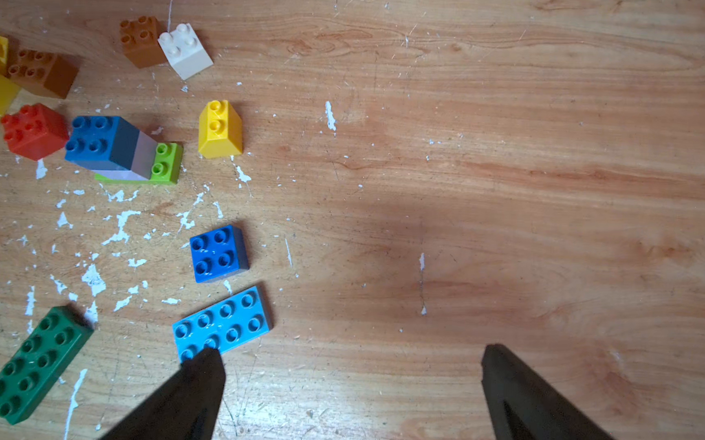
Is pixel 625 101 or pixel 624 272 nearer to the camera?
pixel 624 272

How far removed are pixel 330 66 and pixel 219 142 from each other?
0.122 m

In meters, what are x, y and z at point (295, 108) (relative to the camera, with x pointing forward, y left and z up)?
(0.244, 0.052, 0.095)

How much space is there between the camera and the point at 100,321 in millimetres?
210

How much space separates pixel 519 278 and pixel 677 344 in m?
0.115

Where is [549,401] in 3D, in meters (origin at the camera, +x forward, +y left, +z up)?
(0.071, -0.049, -0.042)

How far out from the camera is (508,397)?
3.42 inches

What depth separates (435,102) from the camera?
0.244 meters

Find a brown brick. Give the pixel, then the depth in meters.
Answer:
[44,72], 0.233 meters

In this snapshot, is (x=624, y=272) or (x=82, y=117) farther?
(x=624, y=272)

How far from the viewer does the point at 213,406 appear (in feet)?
0.312

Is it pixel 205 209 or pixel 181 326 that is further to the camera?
pixel 205 209

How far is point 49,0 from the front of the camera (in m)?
0.272

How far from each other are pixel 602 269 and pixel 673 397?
0.086 meters

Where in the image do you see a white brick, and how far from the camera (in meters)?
(186, 51), 0.235 meters

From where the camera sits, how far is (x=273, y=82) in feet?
0.819

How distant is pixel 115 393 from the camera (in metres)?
0.201

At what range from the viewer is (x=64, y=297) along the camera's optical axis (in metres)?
0.214

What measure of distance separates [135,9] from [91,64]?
0.069 m
